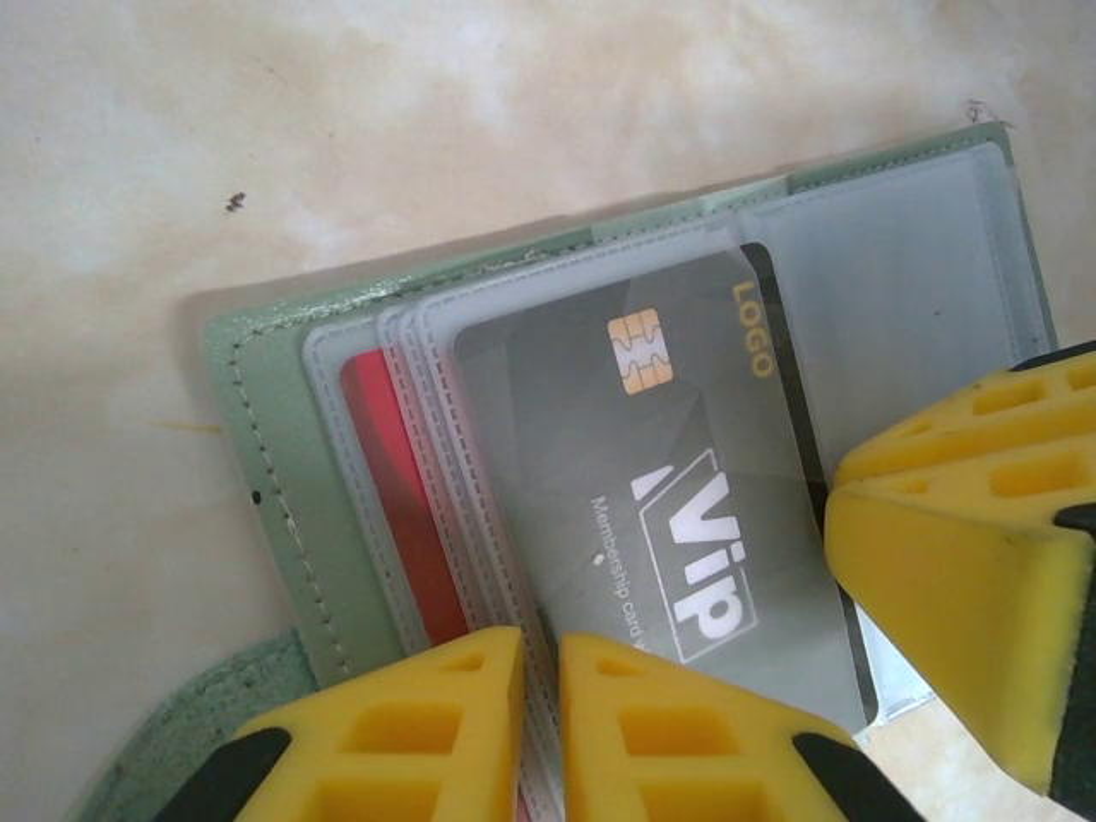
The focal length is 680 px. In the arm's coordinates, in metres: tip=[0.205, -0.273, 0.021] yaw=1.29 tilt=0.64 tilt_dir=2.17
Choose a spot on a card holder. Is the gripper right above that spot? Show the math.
Card holder: at (274, 446)
Going straight down, the gripper lands at: (540, 661)
Error right in the image ≈ -0.035 m
Error up in the image ≈ 0.031 m
Image right, in the arm's axes = (cos(yaw), sin(yaw)) = (cos(1.29), sin(1.29)) = (0.277, 0.961)
Image up, in the arm's axes = (-sin(yaw), cos(yaw)) = (-0.961, 0.277)
Move = error right × image right + error up × image up = -0.035 × (0.277, 0.961) + 0.031 × (-0.961, 0.277) = (-0.039, -0.025) m
Target = tip + move = (0.205, -0.273) + (-0.039, -0.025) = (0.166, -0.298) m
Length of the move = √((-0.039)² + (-0.025)²) = 0.046 m
Lined up (within 0.02 m)? 0.046 ≥ 0.02, so no
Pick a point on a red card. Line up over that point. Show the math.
Red card: at (386, 480)
Going straight down, the gripper lands at: (540, 661)
Error right in the image ≈ -0.021 m
Error up in the image ≈ 0.026 m
Image right, in the arm's axes = (cos(yaw), sin(yaw)) = (cos(1.29), sin(1.29)) = (0.277, 0.961)
Image up, in the arm's axes = (-sin(yaw), cos(yaw)) = (-0.961, 0.277)
Move = error right × image right + error up × image up = -0.021 × (0.277, 0.961) + 0.026 × (-0.961, 0.277) = (-0.031, -0.013) m
Target = tip + move = (0.205, -0.273) + (-0.031, -0.013) = (0.174, -0.286) m
Length of the move = √((-0.031)² + (-0.013)²) = 0.034 m
Lined up before moving (within 0.02 m)? 0.034 ≥ 0.02, so no
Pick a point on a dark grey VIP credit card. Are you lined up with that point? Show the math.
Dark grey VIP credit card: at (685, 497)
Going straight down, the gripper lands at: (540, 661)
Error right in the image ≈ 0.023 m
Error up in the image ≈ 0.023 m
Image right, in the arm's axes = (cos(yaw), sin(yaw)) = (cos(1.29), sin(1.29)) = (0.277, 0.961)
Image up, in the arm's axes = (-sin(yaw), cos(yaw)) = (-0.961, 0.277)
Move = error right × image right + error up × image up = 0.023 × (0.277, 0.961) + 0.023 × (-0.961, 0.277) = (-0.016, 0.028) m
Target = tip + move = (0.205, -0.273) + (-0.016, 0.028) = (0.189, -0.245) m
Length of the move = √((-0.016)² + 0.028²) = 0.032 m
Lined up (within 0.02 m)? 0.032 ≥ 0.02, so no
